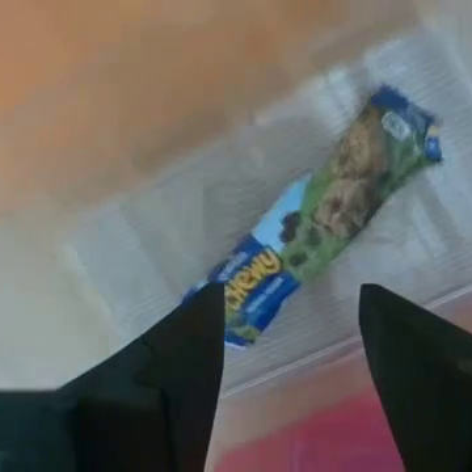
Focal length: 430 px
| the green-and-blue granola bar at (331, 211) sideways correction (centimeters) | right: 2 |
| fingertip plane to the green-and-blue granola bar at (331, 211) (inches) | 2 |
